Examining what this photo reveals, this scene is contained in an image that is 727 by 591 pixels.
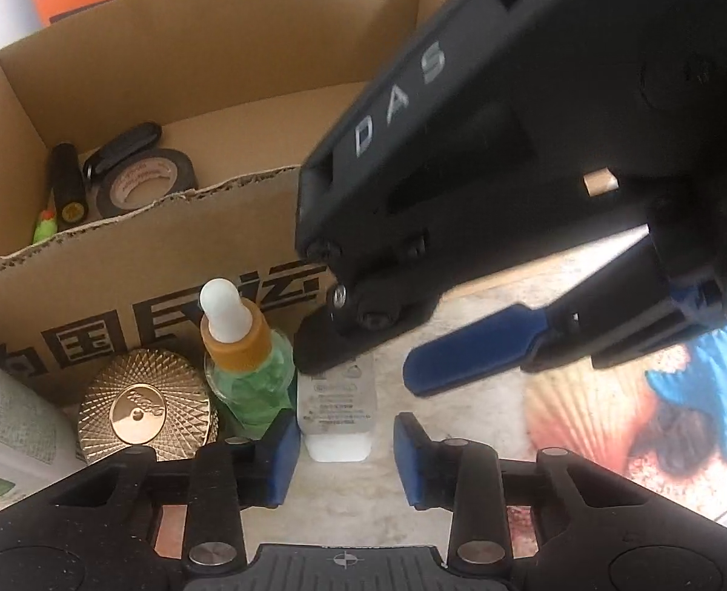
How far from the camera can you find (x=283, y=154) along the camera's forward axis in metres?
0.277

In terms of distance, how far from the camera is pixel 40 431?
0.433 ft

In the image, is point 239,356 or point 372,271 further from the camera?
point 239,356

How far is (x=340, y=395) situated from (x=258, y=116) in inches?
9.04

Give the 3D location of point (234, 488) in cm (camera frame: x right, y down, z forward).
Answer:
(-2.5, 3.7, 7.9)

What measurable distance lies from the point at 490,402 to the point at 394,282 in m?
0.137

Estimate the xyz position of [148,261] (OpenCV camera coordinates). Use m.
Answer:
(-0.063, -0.010, 0.123)

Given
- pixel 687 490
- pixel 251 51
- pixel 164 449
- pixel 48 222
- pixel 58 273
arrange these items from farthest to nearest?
pixel 251 51 → pixel 48 222 → pixel 687 490 → pixel 164 449 → pixel 58 273

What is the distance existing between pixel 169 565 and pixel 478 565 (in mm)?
47

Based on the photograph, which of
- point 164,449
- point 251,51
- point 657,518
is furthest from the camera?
point 251,51

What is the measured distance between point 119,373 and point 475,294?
0.555ft

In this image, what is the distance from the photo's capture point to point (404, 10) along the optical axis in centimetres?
28.0

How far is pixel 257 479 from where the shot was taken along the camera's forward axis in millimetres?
98

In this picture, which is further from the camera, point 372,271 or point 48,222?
point 48,222

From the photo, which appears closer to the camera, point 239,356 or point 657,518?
point 657,518

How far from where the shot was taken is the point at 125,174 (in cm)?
24.9

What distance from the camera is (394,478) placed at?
17.8 cm

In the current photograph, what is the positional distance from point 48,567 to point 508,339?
0.120 metres

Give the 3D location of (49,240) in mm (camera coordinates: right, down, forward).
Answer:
(-84, -16, 101)

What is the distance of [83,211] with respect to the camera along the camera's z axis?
9.42 inches

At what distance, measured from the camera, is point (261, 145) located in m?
0.281

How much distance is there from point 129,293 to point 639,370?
0.780ft

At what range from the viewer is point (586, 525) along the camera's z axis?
0.062 meters
